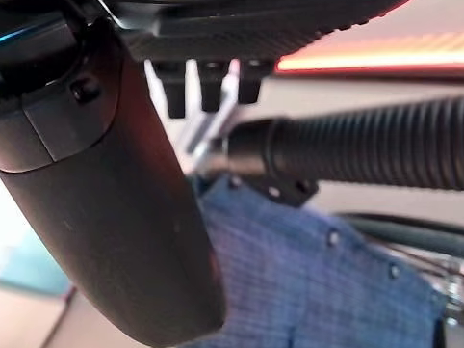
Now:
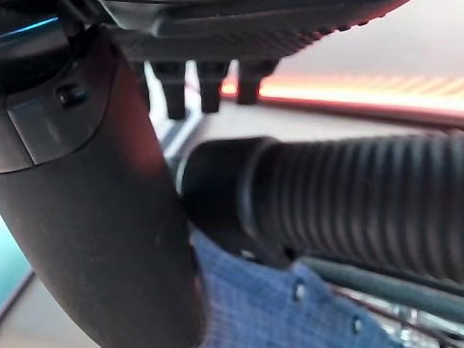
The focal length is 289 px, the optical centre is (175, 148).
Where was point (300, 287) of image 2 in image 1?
[334, 235]
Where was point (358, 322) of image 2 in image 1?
[395, 268]
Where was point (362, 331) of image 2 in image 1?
[399, 276]
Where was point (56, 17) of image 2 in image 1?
on the gripper
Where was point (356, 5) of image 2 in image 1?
on the gripper
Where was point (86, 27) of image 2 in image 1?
on the gripper
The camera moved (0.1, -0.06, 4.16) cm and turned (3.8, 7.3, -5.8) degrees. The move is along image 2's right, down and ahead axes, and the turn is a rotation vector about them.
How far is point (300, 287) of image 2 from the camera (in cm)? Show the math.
In image 1: (334, 235)
Lens distortion: small
With the camera's turn undone = (334, 235) rotated by (-3.8, -7.3, 5.8) degrees = (282, 264)
Parallax in y = 264 − 287 = -23 px
Pixels from centre = 264 − 148 = 116 px
Depth = (focal length × move down − pixels from centre × move ahead) / parallax = (289 × (-0.06) − 116 × 4.16) / (-23) = (-17.34 − 482.56) / (-23) = -499.9 / (-23) = 21.7 cm
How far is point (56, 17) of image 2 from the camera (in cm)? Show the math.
In image 1: it moves with the camera, so can't triangulate
Depth ≈ 5.3 cm
